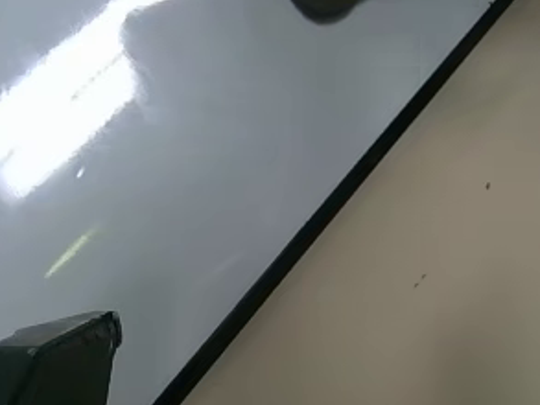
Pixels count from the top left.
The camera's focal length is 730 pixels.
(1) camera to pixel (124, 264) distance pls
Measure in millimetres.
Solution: 152 mm
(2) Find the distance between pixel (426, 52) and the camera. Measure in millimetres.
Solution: 201 mm
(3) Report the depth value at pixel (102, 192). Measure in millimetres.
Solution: 153 mm
